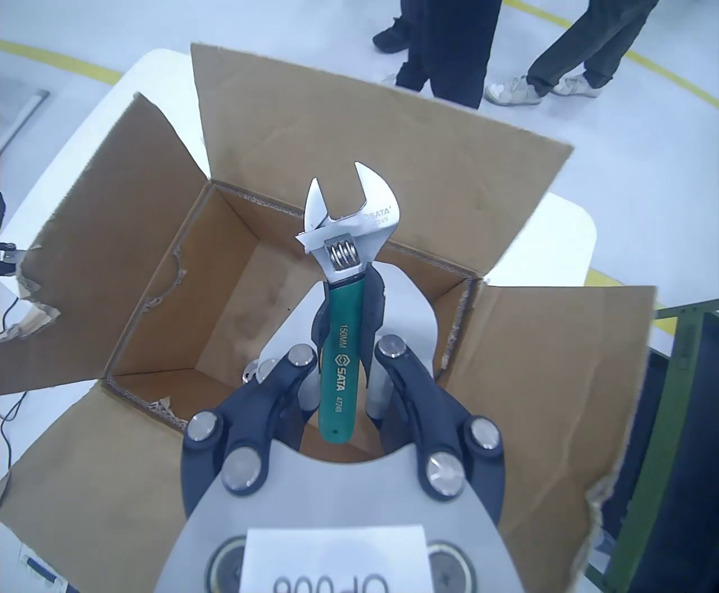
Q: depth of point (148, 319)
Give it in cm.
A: 27.2 centimeters
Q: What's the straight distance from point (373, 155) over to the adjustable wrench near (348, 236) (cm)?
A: 11.2 centimeters
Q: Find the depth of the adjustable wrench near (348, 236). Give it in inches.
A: 4.9 inches
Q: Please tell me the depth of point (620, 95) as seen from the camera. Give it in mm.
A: 1273 millimeters
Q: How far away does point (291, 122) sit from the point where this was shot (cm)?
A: 21.0 centimeters
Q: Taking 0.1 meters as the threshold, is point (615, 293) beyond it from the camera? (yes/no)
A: yes
